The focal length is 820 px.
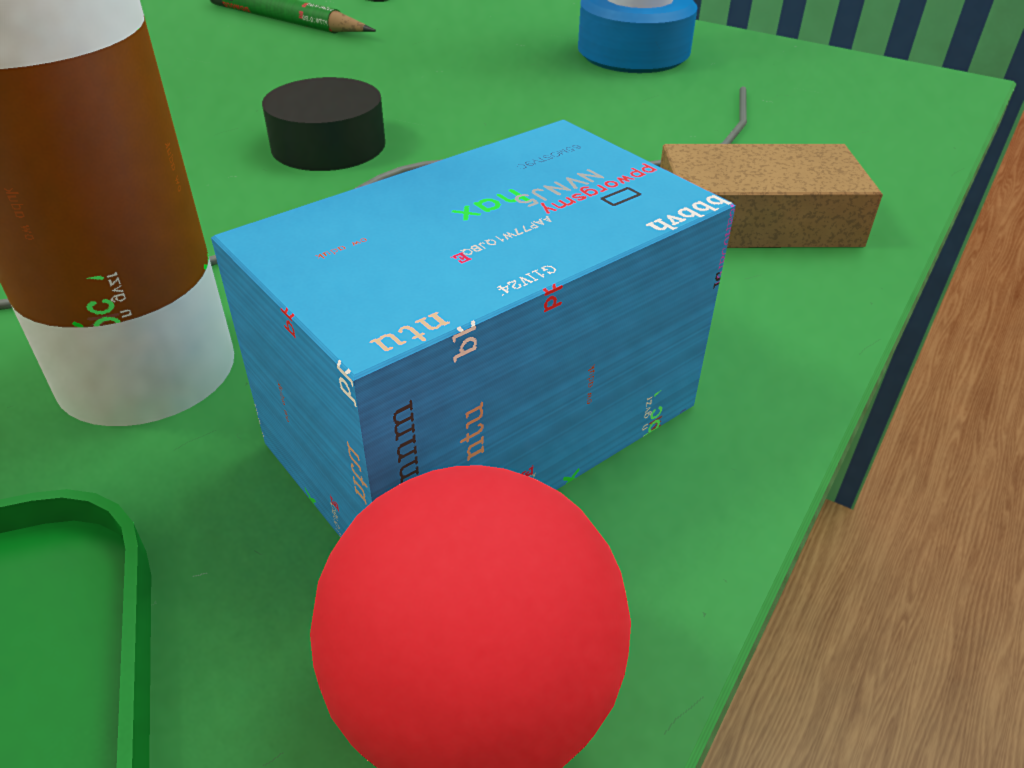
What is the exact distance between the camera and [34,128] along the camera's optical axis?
0.667 ft

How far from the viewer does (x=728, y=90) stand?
48.9 cm

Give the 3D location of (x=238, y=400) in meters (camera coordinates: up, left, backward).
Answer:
(-0.006, 0.092, -0.277)

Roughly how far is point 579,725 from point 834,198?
0.262m

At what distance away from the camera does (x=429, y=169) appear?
0.790 ft

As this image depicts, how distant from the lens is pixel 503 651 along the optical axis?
0.143 m

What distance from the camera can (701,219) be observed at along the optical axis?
0.725 ft

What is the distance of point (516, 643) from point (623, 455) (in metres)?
0.123

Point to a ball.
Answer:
[470, 625]

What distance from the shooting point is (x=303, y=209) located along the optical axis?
0.729 feet

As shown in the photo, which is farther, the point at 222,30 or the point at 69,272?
the point at 222,30

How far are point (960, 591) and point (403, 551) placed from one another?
1.043 metres

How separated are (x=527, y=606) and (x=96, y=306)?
0.165 metres

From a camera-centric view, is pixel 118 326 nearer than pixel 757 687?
Yes

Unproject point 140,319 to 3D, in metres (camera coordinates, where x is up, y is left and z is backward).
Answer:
(0.019, 0.111, -0.246)

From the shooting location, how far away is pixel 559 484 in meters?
0.247

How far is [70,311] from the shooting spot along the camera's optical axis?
23.7cm

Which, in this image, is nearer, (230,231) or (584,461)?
(230,231)
